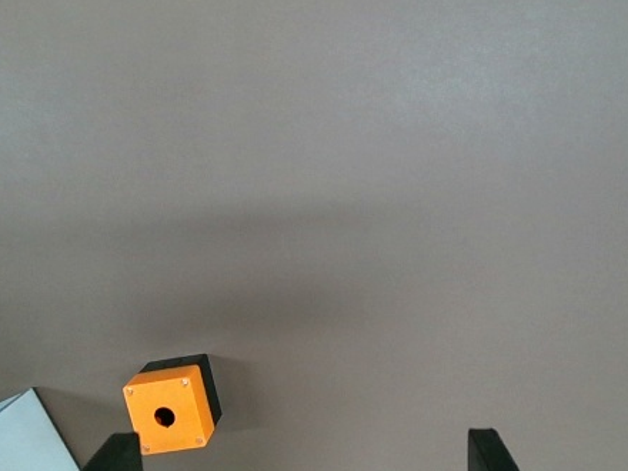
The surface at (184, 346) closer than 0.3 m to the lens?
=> Nope.
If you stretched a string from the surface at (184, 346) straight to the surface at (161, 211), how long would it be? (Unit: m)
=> Estimated: 0.151 m.
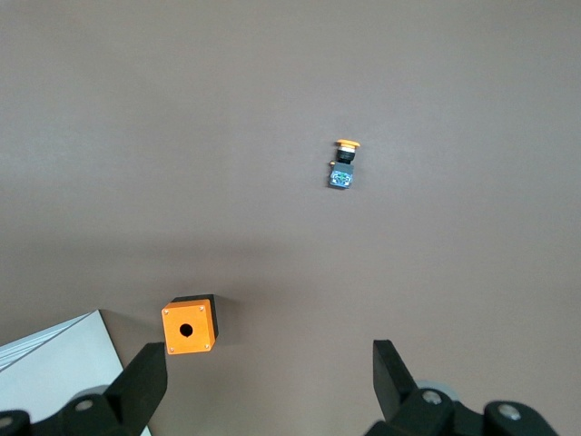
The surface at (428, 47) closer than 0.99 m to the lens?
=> Yep.
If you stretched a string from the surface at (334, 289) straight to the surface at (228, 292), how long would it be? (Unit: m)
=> Estimated: 0.189 m.
